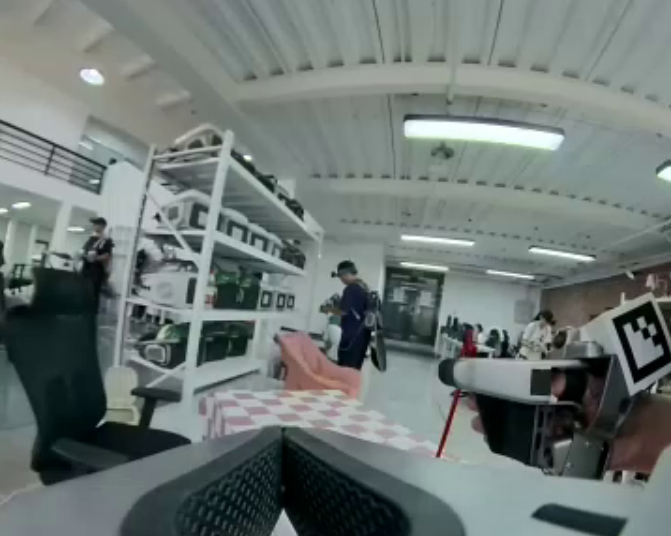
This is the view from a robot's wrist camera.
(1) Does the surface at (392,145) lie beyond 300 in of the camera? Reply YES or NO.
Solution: NO.
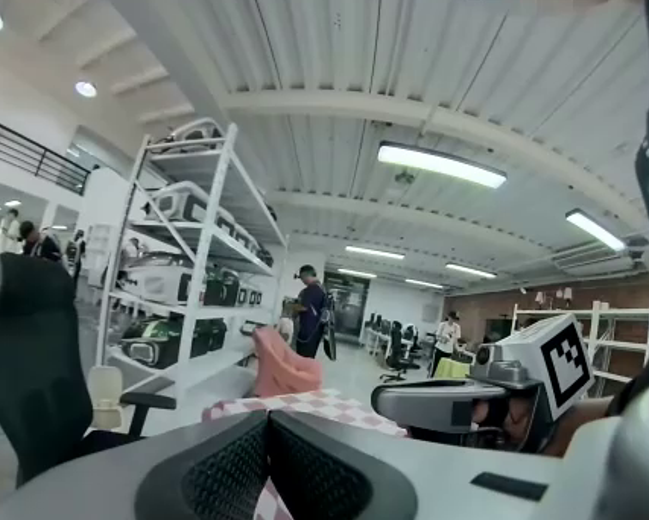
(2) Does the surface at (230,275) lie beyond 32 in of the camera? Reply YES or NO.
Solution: YES.
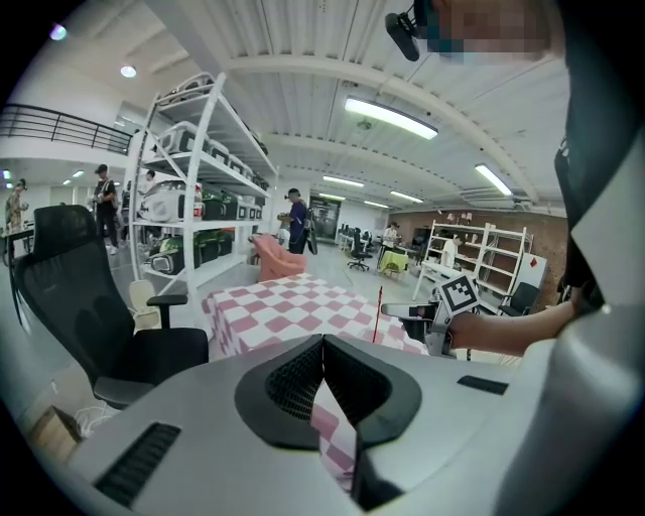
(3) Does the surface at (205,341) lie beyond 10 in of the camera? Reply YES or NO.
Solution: YES.
